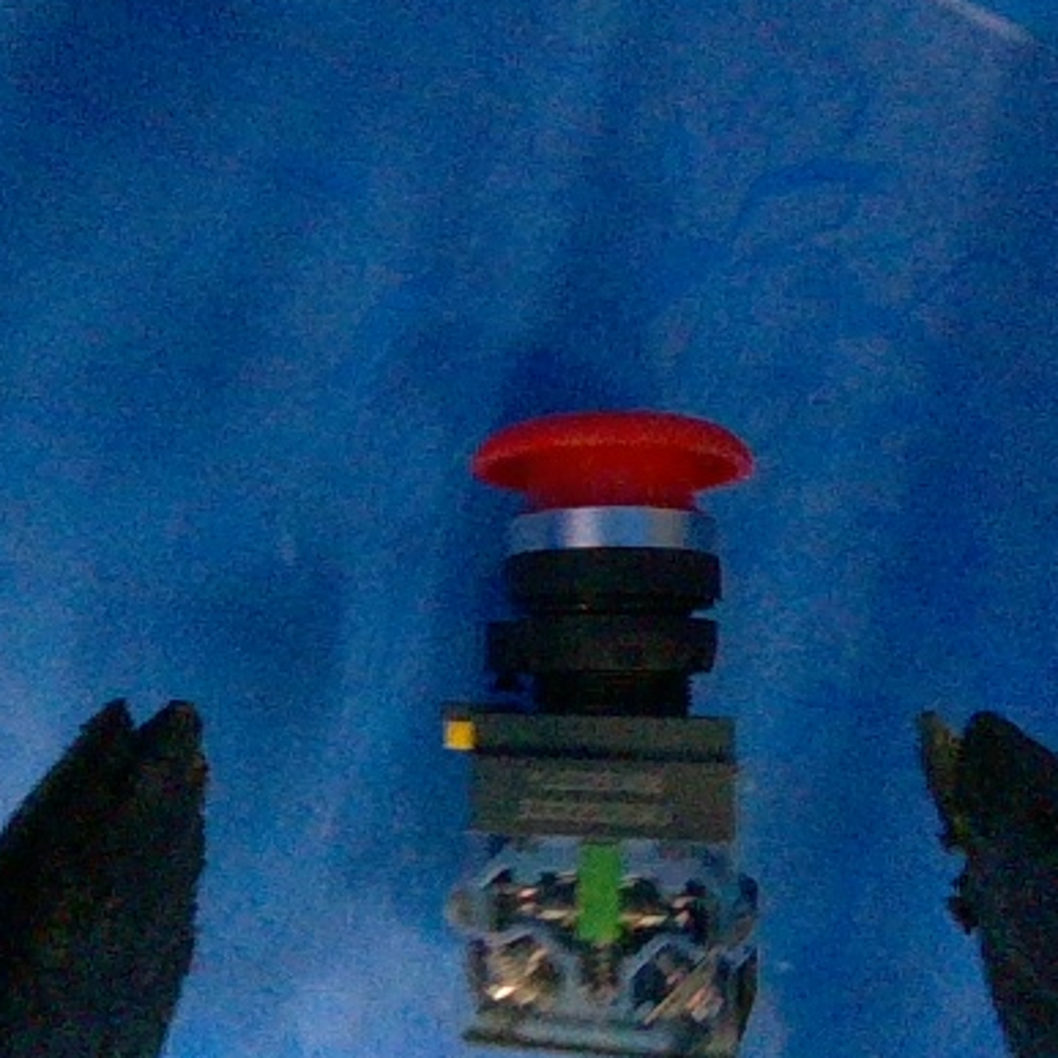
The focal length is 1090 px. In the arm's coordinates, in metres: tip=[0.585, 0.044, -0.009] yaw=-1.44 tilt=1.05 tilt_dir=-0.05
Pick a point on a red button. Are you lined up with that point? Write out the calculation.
Red button: at (589, 457)
Spot straight below the gripper: (384, 875)
Error right in the picture ≈ 0.017 m
Error up in the picture ≈ 0.051 m
Picture right, in the arm's axes = (cos(yaw), sin(yaw)) = (cos(-1.44), sin(-1.44)) = (0.130, -0.991)
Picture up, in the arm's axes = (-sin(yaw), cos(yaw)) = (0.991, 0.130)
Move = error right × picture right + error up × picture up = 0.017 × (0.130, -0.991) + 0.051 × (0.991, 0.130) = (0.053, -0.010) m
New position = tip + move = (0.585, 0.044) + (0.053, -0.010) = (0.638, 0.034) m
Length of the move = √(0.053² + (-0.010)²) = 0.054 m
Lined up (within 0.02 m)? 0.054 ≥ 0.02, so no
